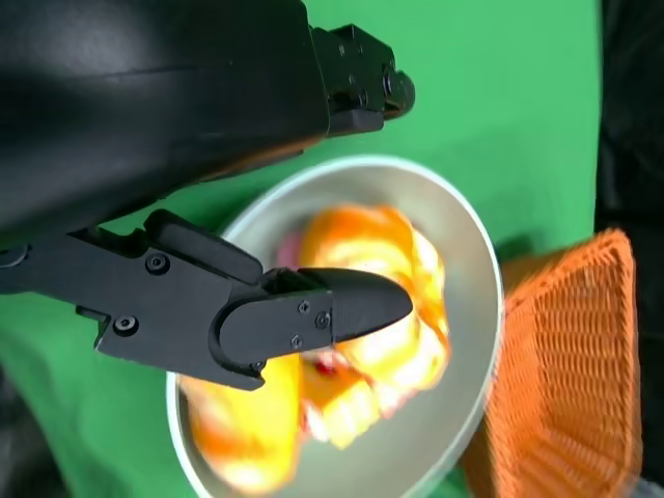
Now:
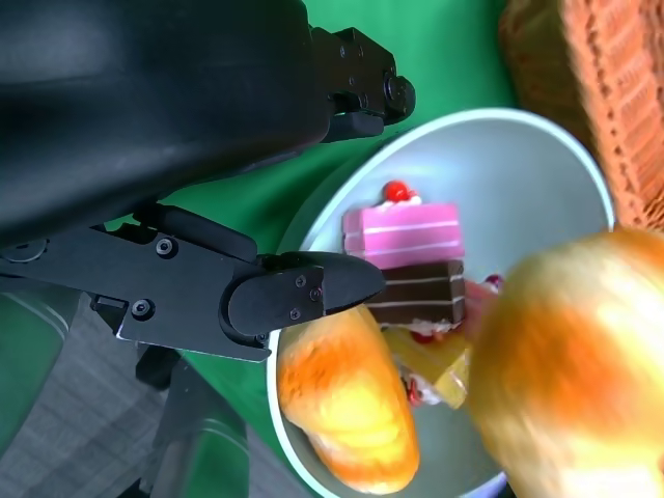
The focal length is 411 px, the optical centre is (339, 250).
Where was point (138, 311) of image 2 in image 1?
on the gripper
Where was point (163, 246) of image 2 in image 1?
on the gripper
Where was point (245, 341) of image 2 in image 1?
on the gripper
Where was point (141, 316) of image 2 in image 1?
on the gripper
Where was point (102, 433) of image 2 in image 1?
out of view
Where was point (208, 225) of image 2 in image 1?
on the gripper
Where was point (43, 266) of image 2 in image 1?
on the gripper
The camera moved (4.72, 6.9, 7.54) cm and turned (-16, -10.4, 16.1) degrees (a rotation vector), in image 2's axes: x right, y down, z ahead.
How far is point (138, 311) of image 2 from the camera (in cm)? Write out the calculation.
Match in image 1: it moves with the camera, so can't triangulate
Depth by eye ≈ 10.0 cm
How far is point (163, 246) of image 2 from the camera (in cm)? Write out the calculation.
Match in image 1: it moves with the camera, so can't triangulate
Depth by eye ≈ 10.5 cm
